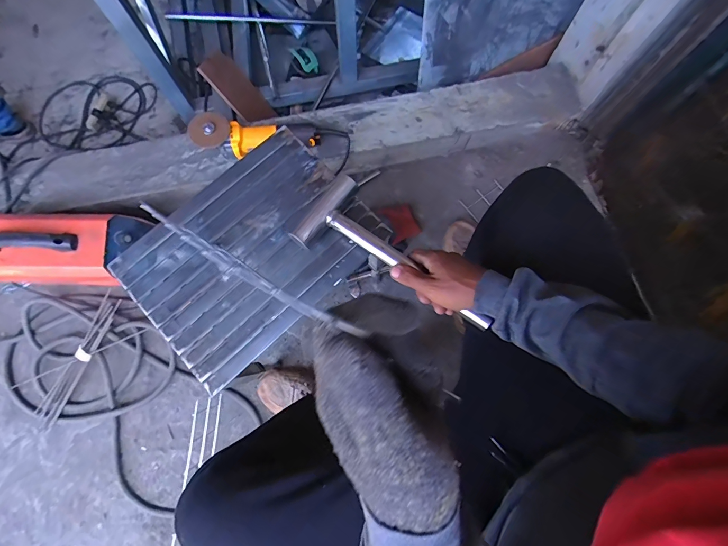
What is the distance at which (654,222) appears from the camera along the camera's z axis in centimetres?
81.2

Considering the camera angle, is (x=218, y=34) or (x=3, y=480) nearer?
(x=3, y=480)

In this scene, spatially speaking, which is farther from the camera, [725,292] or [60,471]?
[60,471]

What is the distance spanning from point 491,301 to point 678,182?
2.111 feet

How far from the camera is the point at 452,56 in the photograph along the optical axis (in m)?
0.98

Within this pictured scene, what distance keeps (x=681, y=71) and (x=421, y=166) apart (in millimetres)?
557

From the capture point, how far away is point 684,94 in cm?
78.1

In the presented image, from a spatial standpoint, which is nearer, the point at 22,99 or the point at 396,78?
the point at 396,78

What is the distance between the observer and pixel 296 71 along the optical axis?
1.27 meters

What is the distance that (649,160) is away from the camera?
0.79 meters

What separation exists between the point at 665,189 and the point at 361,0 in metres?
1.06

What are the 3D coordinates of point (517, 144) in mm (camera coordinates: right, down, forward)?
(410, -342, 969)

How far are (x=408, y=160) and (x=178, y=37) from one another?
963mm

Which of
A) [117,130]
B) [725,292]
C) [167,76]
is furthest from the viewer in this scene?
[117,130]

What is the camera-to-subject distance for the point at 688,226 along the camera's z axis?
74.4 centimetres

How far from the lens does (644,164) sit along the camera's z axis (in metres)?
0.81

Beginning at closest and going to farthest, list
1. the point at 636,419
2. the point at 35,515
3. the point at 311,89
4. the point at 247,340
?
the point at 636,419 → the point at 247,340 → the point at 35,515 → the point at 311,89

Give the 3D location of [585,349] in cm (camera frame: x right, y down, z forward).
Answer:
(21.8, 7.5, 35.9)

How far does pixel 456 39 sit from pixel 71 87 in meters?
1.43

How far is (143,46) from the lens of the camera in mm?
902

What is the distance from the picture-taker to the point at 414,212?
96.7 cm

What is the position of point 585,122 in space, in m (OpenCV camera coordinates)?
(0.589, -0.401, 0.967)

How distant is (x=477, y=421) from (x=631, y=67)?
862mm
